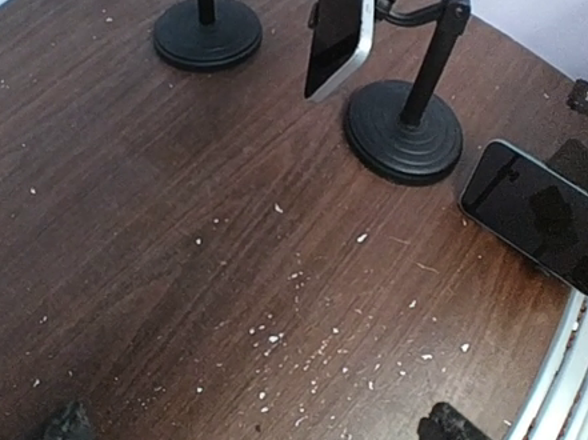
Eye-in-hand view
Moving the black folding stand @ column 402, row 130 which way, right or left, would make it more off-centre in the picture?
right

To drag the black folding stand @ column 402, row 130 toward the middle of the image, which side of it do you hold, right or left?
left

